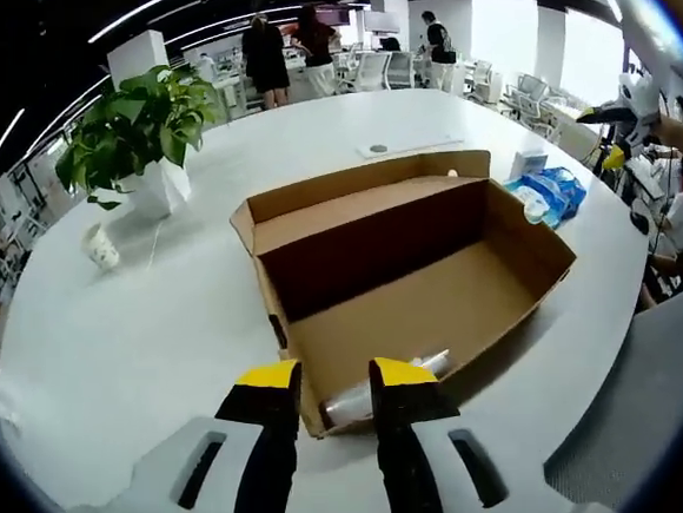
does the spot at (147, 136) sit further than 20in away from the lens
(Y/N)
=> N
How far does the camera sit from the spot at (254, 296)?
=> About 11.3in
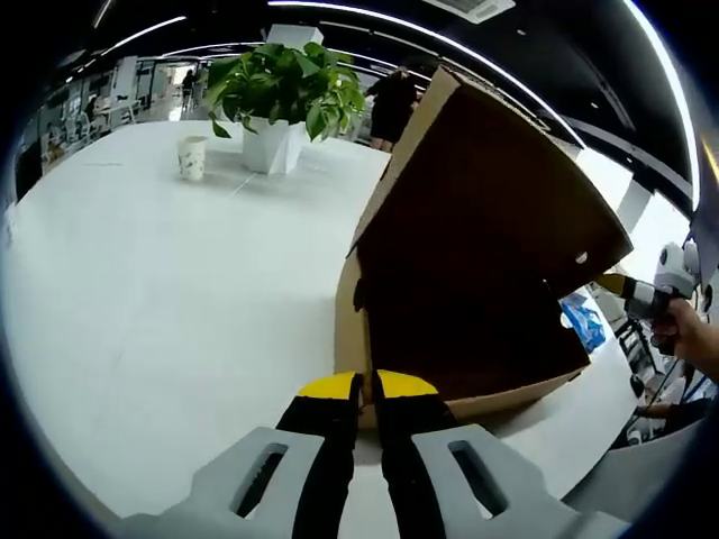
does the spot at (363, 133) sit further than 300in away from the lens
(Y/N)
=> N
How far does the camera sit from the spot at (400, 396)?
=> About 3.3in
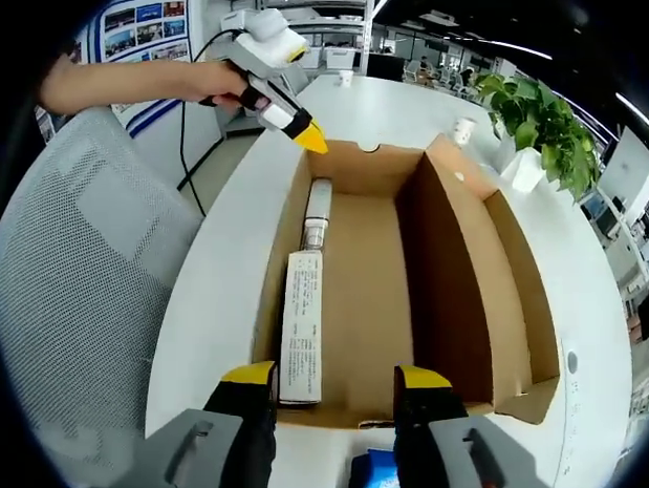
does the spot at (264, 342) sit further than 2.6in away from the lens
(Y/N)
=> Y
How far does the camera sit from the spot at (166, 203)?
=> About 9.4in
